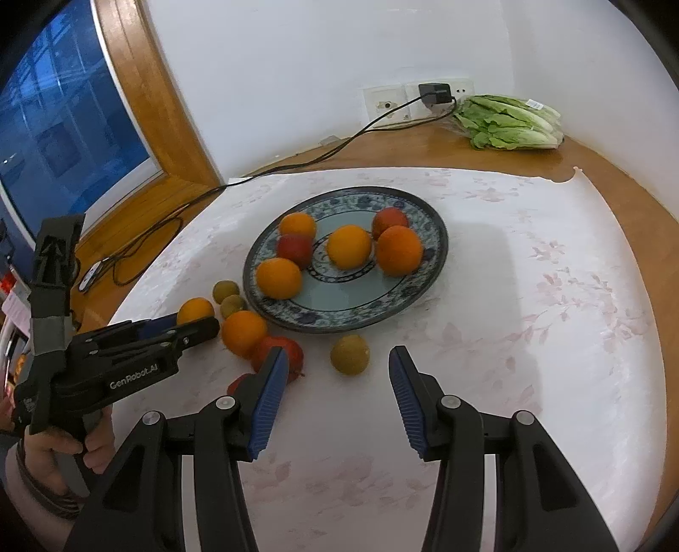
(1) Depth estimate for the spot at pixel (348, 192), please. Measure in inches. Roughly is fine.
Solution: 11 inches
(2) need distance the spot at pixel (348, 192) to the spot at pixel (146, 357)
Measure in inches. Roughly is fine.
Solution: 10 inches
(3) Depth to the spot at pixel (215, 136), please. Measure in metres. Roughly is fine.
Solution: 0.41 metres
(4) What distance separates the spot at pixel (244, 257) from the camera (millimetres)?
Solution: 268 millimetres
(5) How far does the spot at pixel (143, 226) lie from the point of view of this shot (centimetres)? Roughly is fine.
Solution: 46 centimetres
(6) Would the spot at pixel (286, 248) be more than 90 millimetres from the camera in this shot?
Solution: yes
